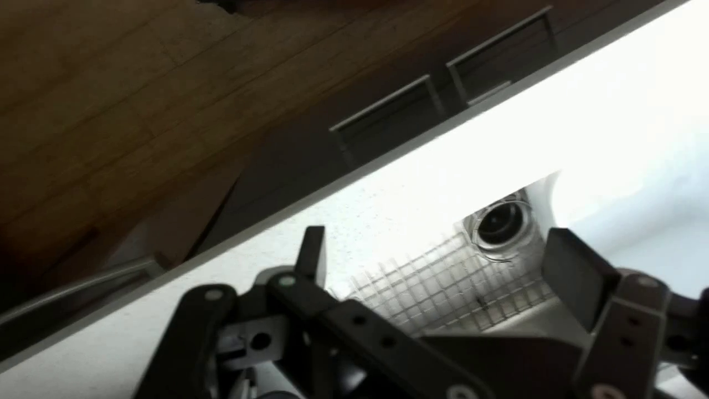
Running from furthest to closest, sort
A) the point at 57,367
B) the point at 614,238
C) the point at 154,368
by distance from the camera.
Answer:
the point at 614,238, the point at 57,367, the point at 154,368

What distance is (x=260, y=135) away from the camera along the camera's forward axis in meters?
1.326

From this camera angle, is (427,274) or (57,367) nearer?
(57,367)

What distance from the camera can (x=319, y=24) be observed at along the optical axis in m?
1.222

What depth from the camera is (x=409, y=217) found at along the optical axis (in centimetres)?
43.8

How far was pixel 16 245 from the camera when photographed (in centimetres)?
140.5

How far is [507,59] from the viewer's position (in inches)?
20.93

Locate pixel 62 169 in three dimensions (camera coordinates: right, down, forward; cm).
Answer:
(-96.2, -10.2, 132.3)

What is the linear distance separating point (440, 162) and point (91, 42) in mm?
1238

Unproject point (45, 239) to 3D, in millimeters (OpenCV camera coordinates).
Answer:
(-1078, 135, 1401)

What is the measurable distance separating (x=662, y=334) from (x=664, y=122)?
44.8 centimetres

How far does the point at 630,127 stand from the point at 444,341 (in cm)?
44.0

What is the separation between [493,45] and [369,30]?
28.65 inches

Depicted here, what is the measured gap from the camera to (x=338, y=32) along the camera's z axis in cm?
123.4

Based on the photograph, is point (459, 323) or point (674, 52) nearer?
point (674, 52)

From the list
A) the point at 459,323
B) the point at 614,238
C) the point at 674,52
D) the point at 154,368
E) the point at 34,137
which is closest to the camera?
the point at 154,368

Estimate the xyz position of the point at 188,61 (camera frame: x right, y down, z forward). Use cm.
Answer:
(-51.4, -42.1, 123.2)

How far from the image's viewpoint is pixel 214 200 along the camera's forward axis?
735mm

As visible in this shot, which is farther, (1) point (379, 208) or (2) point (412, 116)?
(2) point (412, 116)

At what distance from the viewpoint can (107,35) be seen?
1.189 m

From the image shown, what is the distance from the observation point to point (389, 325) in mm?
92

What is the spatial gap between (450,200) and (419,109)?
0.499 ft

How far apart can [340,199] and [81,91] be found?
121.1 cm
